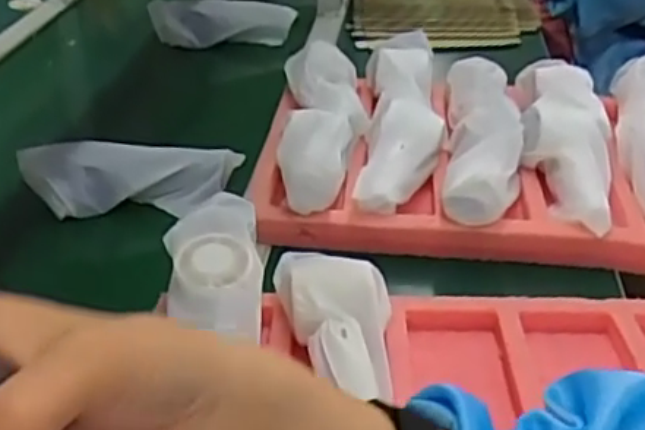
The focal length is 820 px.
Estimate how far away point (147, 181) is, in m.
0.77
